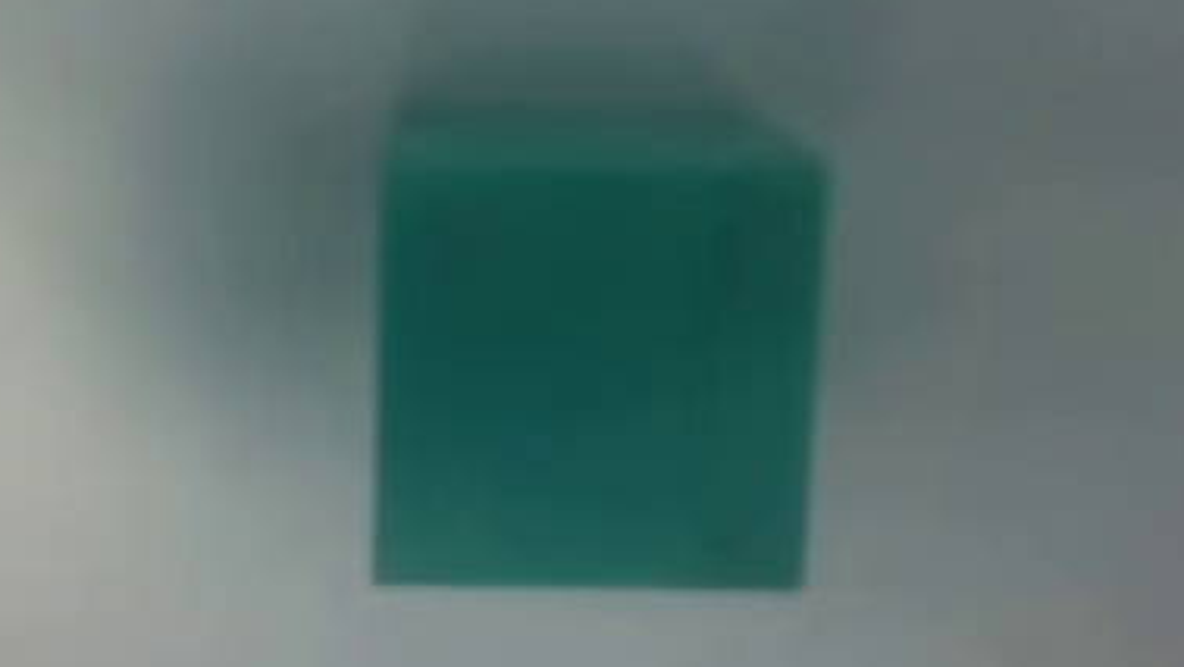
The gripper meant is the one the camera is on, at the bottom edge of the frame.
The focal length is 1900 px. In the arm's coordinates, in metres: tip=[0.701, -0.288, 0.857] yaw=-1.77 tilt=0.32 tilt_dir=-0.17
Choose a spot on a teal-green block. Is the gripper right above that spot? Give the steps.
Teal-green block: pixel (599, 349)
Spot straight below the gripper: (461, 390)
Offset right in the picture ≈ 0.012 m
Offset up in the picture ≈ 0.011 m
Picture right, in the arm's axes = (cos(yaw), sin(yaw)) = (cos(-1.77), sin(-1.77)) = (-0.198, -0.980)
Picture up, in the arm's axes = (-sin(yaw), cos(yaw)) = (0.980, -0.198)
Move = offset right * picture right + offset up * picture up = 0.012 * (-0.198, -0.980) + 0.011 * (0.980, -0.198) = (0.008, -0.014) m
Target = tip + move = (0.701, -0.288) + (0.008, -0.014) = (0.709, -0.302) m
Length of the move = sqrt(0.008^2 + (-0.014)^2) = 0.016 m
Lined up (within 0.02 m)? 0.016 < 0.02, so yes
